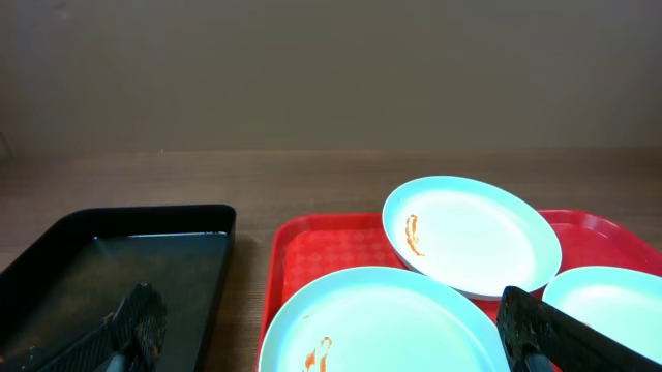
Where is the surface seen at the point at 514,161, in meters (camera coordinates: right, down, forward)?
(0.318, -0.044, 0.581)

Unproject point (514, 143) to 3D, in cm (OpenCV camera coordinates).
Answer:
(34.5, -8.3, 63.1)

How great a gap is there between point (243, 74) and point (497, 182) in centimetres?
43.4

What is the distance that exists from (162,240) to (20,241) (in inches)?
6.58

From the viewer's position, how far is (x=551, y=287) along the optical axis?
0.986 feet

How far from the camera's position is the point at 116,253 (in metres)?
0.36

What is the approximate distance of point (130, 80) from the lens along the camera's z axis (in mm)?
536

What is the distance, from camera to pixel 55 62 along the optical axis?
517mm

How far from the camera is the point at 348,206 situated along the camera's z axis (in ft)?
1.49

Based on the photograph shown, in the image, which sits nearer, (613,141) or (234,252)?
(234,252)

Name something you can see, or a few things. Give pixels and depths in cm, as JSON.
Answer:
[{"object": "tray", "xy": [309, 248], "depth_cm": 37.4}, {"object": "back plate", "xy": [471, 233], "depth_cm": 38.7}]

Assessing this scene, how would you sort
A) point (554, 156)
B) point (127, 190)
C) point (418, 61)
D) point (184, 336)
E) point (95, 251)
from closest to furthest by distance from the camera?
point (184, 336), point (95, 251), point (127, 190), point (418, 61), point (554, 156)

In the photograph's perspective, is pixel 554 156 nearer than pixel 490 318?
No

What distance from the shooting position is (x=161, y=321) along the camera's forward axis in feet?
0.31

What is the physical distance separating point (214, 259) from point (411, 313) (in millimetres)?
205

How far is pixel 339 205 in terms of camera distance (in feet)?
1.49

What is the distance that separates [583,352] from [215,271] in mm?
327

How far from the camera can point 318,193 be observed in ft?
1.58
